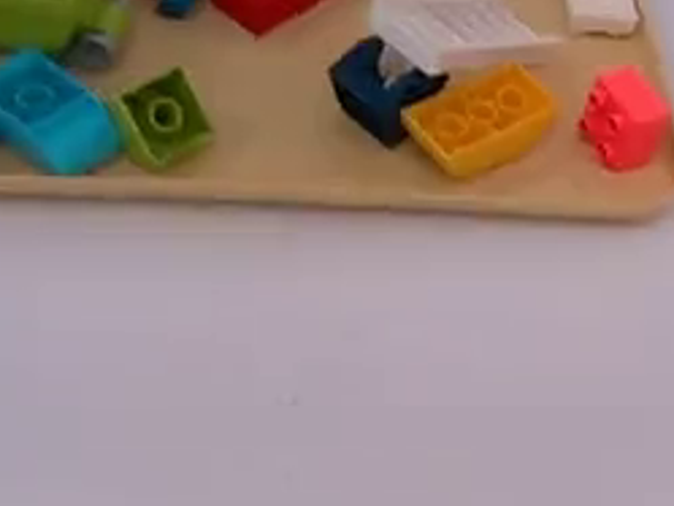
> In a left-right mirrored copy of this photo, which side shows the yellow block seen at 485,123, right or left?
left
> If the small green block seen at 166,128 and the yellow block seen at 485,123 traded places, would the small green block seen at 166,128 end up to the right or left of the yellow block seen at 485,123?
right
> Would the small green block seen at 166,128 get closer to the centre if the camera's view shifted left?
yes
